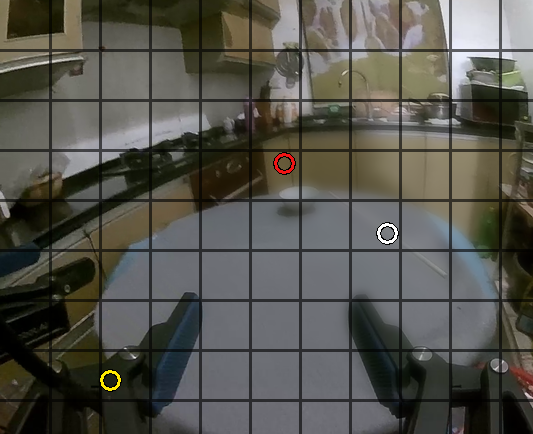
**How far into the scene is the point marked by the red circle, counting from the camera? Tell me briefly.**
Around 177 cm.

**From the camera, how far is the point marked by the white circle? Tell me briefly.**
Roughly 65 cm.

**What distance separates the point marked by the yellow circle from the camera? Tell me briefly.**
Maybe 6 cm.

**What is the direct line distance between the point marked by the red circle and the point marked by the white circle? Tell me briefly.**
approx 120 cm

